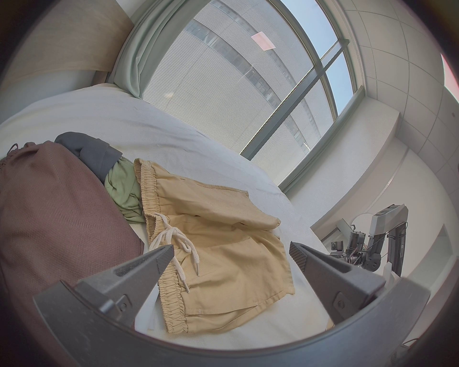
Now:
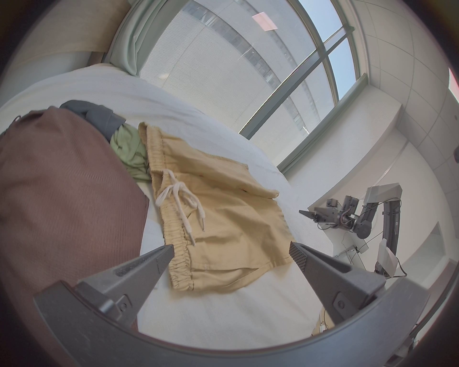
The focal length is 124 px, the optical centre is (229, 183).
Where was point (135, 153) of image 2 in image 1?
[129, 194]
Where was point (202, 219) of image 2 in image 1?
[197, 264]
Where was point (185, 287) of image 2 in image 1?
[180, 330]
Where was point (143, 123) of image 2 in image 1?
[138, 160]
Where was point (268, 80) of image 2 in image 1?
[268, 98]
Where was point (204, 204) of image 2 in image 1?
[199, 245]
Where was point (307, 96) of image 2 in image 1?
[306, 112]
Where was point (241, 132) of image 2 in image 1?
[242, 153]
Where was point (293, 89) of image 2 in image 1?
[293, 107]
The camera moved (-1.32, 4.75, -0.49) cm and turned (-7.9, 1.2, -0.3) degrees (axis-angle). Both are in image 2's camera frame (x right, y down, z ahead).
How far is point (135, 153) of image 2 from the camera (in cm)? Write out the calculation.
Match in image 1: (129, 194)
Lens distortion: too large to triangulate
Estimated depth ≈ 18.4 cm
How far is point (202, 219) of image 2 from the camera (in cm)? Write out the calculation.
Match in image 1: (197, 264)
Lens distortion: too large to triangulate
Estimated depth ≈ 20.1 cm
